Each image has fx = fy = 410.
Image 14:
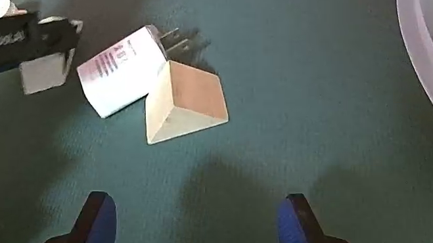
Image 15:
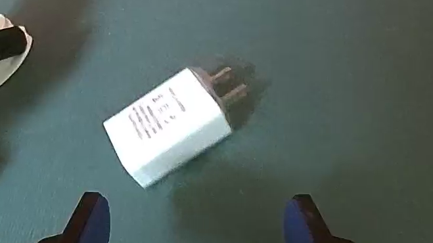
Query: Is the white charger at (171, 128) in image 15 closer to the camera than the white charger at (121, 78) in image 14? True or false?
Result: true
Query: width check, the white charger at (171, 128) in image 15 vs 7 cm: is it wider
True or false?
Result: false
